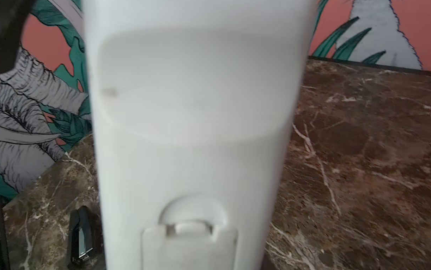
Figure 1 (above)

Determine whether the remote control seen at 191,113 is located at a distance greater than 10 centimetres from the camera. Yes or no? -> No
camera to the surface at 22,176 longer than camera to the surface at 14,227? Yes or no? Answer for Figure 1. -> Yes
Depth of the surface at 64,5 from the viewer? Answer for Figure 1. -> Approximately 54.2 centimetres.
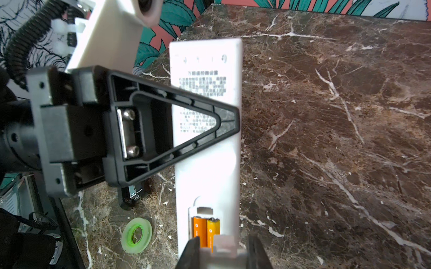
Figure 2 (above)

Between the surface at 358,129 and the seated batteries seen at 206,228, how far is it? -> They're about 28.3 centimetres apart.
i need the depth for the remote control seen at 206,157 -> 12.4 centimetres from the camera.
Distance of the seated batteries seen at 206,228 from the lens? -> Maybe 12.7 centimetres.
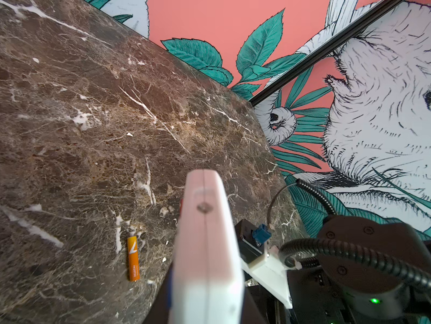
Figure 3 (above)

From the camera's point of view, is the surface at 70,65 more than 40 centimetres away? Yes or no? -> No
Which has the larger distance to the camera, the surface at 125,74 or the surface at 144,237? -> The surface at 125,74, by depth.
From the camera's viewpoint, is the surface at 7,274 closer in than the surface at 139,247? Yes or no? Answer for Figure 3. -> Yes
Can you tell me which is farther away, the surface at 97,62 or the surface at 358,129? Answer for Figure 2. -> That's the surface at 358,129.
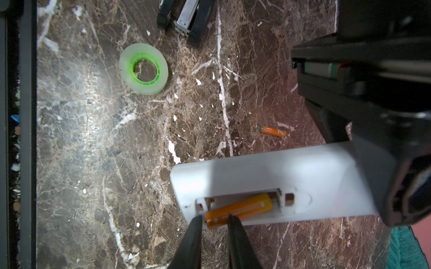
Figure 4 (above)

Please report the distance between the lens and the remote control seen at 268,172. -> Depth: 8.4 centimetres.
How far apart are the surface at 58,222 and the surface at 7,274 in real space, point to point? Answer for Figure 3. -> It's about 4.6 centimetres.
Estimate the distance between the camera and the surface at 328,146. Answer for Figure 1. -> The camera is 40.4 centimetres from the surface at 328,146.
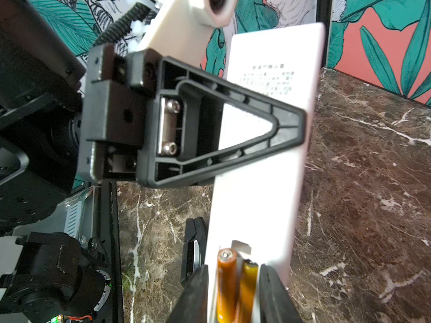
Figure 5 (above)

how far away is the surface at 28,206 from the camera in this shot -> That's 16.5 centimetres.
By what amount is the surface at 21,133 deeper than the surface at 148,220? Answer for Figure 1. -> Roughly 50.4 centimetres.
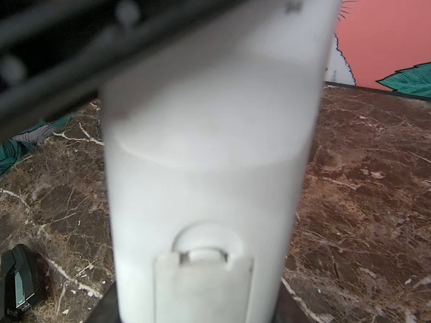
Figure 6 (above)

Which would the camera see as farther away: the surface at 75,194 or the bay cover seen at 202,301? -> The surface at 75,194, by depth.
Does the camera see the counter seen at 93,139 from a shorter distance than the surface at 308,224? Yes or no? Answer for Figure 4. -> Yes
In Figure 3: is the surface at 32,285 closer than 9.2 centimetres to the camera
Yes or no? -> No
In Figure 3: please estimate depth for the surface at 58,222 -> The camera is 16.9 centimetres from the surface at 58,222.
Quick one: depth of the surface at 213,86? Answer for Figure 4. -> About 21.0 centimetres from the camera.
